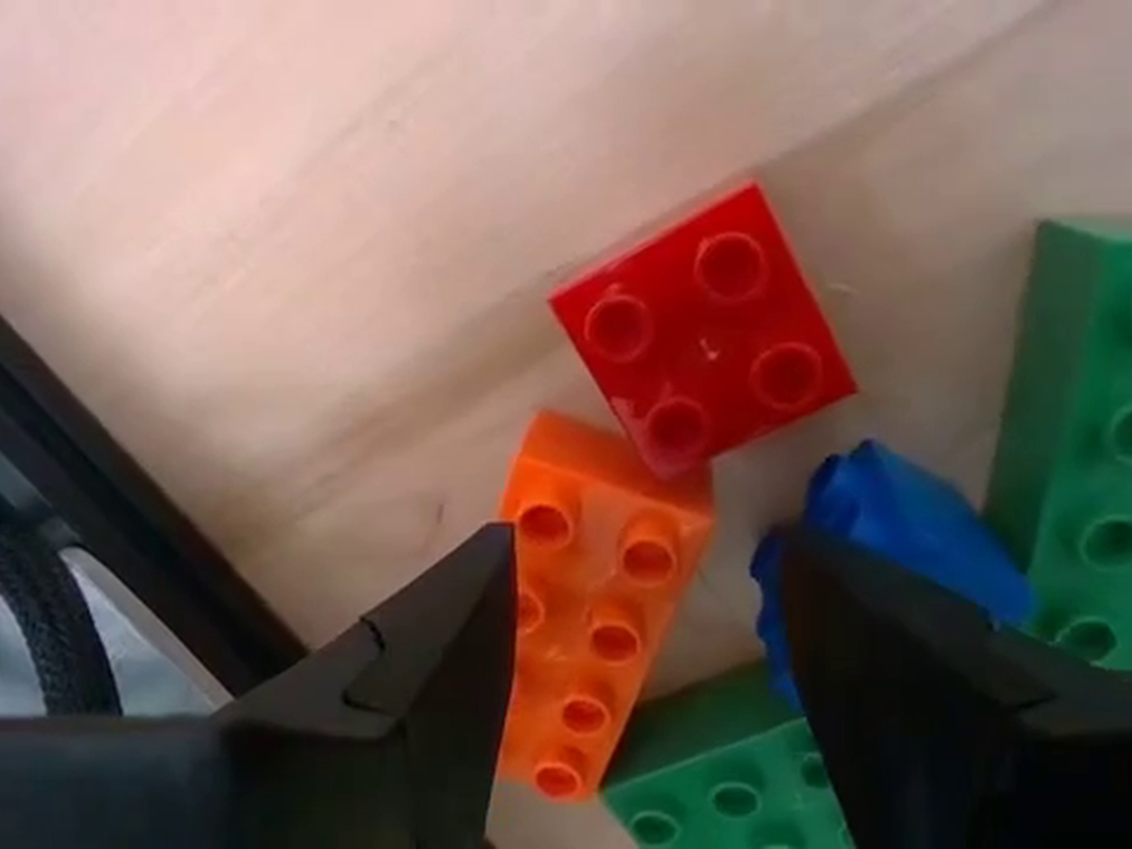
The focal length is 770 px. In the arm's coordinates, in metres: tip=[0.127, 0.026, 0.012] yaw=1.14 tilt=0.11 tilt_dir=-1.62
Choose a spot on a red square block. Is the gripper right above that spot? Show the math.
Red square block: at (703, 319)
Going straight down, the gripper lands at: (639, 540)
Error right in the image ≈ 0.007 m
Error up in the image ≈ 0.034 m
Image right, in the arm's axes = (cos(yaw), sin(yaw)) = (cos(1.14), sin(1.14)) = (0.418, 0.909)
Image up, in the arm's axes = (-sin(yaw), cos(yaw)) = (-0.909, 0.418)
Move = error right × image right + error up × image up = 0.007 × (0.418, 0.909) + 0.034 × (-0.909, 0.418) = (-0.028, 0.021) m
New position = tip + move = (0.127, 0.026) + (-0.028, 0.021) = (0.099, 0.047) m
Length of the move = √((-0.028)² + 0.021²) = 0.035 m
Lined up (within 0.02 m)? 0.035 ≥ 0.02, so no
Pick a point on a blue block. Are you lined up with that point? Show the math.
Blue block: at (892, 524)
Going straight down, the gripper lands at: (639, 540)
Error right in the image ≈ 0.035 m
Error up in the image ≈ 0.007 m
Image right, in the arm's axes = (cos(yaw), sin(yaw)) = (cos(1.14), sin(1.14)) = (0.418, 0.909)
Image up, in the arm's axes = (-sin(yaw), cos(yaw)) = (-0.909, 0.418)
Move = error right × image right + error up × image up = 0.035 × (0.418, 0.909) + 0.007 × (-0.909, 0.418) = (0.008, 0.035) m
New position = tip + move = (0.127, 0.026) + (0.008, 0.035) = (0.135, 0.061) m
Length of the move = √(0.008² + 0.035²) = 0.036 m
Lined up (within 0.02 m)? 0.036 ≥ 0.02, so no
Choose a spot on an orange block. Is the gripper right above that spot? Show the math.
Orange block: at (541, 567)
Going straight down, the gripper lands at: (639, 540)
Error right in the image ≈ -0.015 m
Error up in the image ≈ -0.007 m
Image right, in the arm's axes = (cos(yaw), sin(yaw)) = (cos(1.14), sin(1.14)) = (0.418, 0.909)
Image up, in the arm's axes = (-sin(yaw), cos(yaw)) = (-0.909, 0.418)
Move = error right × image right + error up × image up = -0.015 × (0.418, 0.909) + (-0.007) × (-0.909, 0.418) = (0.000, -0.017) m
New position = tip + move = (0.127, 0.026) + (0.000, -0.017) = (0.127, 0.009) m
Length of the move = √(0.000² + (-0.017)²) = 0.017 m
Lined up (within 0.02 m)? 0.017 < 0.02, so yes
